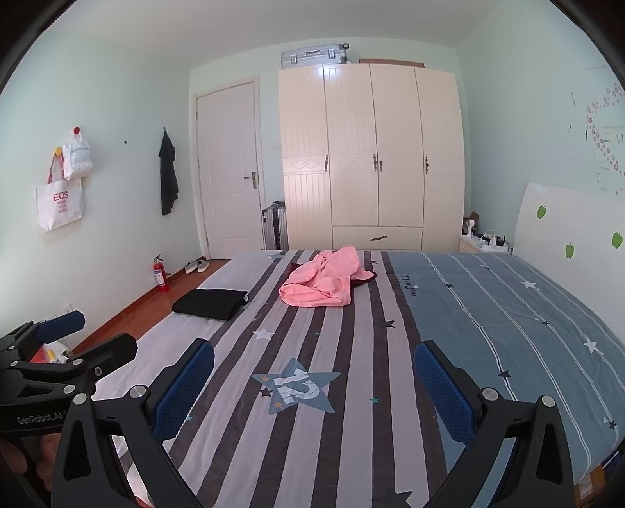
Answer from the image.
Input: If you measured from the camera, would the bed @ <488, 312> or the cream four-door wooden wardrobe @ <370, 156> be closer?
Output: bed
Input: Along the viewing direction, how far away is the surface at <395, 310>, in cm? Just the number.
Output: 82.8
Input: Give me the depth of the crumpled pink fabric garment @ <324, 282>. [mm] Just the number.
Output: 928
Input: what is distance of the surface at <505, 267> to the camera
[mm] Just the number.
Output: 1084
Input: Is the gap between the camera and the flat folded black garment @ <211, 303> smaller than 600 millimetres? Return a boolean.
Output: false
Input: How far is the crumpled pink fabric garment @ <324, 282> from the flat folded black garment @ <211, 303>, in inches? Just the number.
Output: 17.9
